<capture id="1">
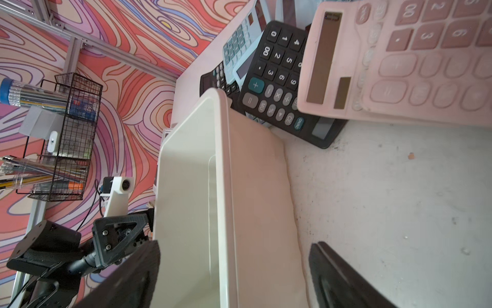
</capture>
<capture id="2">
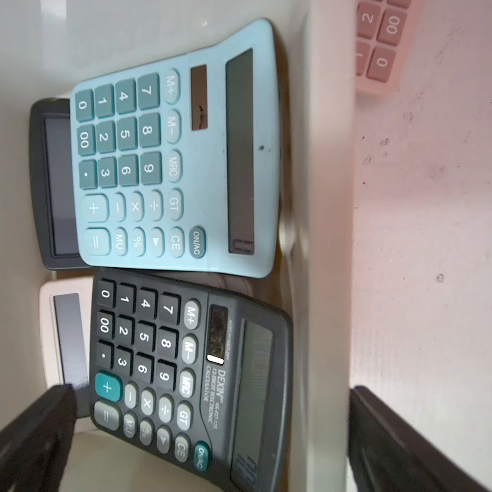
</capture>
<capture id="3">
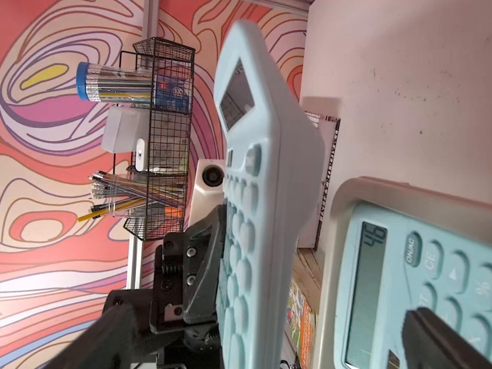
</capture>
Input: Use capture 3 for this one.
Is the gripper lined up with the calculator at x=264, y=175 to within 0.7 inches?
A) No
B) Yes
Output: A) No
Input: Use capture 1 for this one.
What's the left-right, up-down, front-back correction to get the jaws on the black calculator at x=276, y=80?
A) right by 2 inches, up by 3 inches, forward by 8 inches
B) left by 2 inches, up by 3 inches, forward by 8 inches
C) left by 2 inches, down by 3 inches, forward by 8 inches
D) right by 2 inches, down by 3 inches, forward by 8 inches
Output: A) right by 2 inches, up by 3 inches, forward by 8 inches
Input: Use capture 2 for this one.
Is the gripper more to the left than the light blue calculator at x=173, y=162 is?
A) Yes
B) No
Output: B) No
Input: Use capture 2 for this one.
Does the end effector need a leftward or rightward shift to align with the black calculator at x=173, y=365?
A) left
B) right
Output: A) left
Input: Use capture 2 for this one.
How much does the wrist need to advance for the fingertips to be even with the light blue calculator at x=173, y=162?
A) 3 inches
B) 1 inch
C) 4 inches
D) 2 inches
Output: C) 4 inches
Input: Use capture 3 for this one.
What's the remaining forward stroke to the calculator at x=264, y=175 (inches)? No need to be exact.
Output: 1 inch
